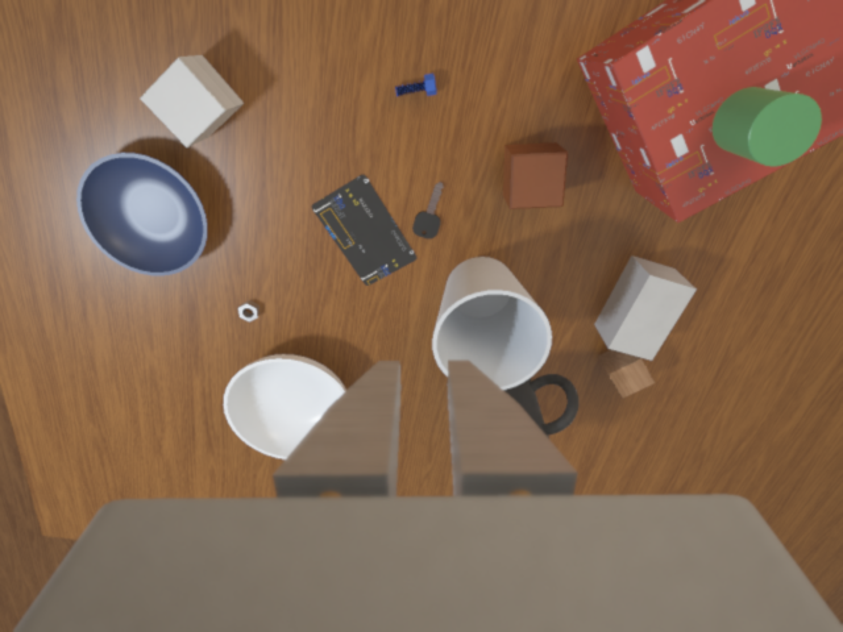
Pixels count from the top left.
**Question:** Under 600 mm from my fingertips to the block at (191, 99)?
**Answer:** Yes.

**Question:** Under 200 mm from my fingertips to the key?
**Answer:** No.

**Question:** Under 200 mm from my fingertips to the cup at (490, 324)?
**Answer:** No.

